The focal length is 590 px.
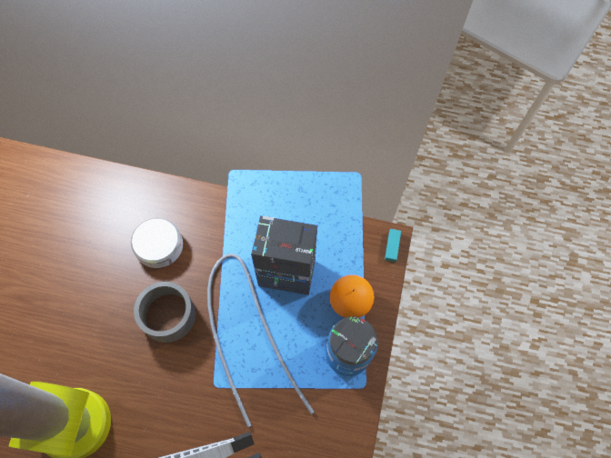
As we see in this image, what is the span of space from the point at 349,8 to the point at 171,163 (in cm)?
96.2

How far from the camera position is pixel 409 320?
1.945 metres

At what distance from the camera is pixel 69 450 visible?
824 millimetres

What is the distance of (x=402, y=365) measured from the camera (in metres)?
1.887

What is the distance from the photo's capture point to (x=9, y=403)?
60.2 cm

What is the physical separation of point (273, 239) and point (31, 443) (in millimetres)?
425

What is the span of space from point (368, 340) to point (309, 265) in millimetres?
144

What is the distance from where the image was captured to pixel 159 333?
0.951 m

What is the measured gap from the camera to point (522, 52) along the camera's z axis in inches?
71.19

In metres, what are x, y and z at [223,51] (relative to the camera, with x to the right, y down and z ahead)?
(-0.181, -0.393, 1.301)

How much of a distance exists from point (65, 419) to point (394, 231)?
0.604 m

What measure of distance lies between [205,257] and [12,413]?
1.555 feet

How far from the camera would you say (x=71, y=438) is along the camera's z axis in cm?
82.6

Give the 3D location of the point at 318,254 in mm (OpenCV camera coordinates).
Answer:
(24, 47, 1055)

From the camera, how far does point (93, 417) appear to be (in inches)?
35.98

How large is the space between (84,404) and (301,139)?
91.8cm

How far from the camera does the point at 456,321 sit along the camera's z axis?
1944 mm

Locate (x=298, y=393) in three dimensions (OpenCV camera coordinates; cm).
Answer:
(-1.1, 26.7, 95.6)
